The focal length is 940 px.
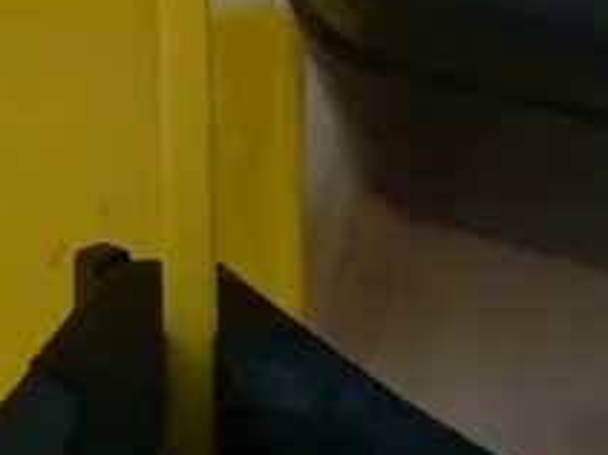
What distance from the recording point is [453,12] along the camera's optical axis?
5.73 inches

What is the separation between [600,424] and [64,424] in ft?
0.59

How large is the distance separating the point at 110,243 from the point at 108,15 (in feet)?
0.14

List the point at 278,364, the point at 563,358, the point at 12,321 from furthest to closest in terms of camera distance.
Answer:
the point at 563,358 > the point at 12,321 > the point at 278,364

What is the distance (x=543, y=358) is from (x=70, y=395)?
0.571ft

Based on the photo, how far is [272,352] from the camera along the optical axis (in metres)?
0.08

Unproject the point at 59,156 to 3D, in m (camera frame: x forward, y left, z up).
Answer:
(0.169, 0.045, 0.013)

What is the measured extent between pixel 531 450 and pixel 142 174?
11.0 centimetres

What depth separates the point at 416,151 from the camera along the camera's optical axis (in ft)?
0.68

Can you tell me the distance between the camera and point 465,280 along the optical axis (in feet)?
0.77

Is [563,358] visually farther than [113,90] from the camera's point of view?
Yes

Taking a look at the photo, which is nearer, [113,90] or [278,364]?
[278,364]

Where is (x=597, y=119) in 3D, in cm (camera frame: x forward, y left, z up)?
(16.5, -4.6, 1.8)

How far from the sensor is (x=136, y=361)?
7.6cm

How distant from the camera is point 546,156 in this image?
18.8 cm

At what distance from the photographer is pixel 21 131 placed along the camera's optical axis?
0.557ft

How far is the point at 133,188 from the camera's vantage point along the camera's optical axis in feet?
0.55

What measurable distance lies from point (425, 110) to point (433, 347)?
6.8cm

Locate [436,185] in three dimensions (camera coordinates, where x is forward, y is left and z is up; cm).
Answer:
(22.6, -2.9, 1.0)

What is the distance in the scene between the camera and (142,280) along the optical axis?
95 mm

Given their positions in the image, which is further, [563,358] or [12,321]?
[563,358]

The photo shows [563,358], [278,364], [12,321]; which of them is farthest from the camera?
[563,358]

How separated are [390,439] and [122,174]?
0.11m
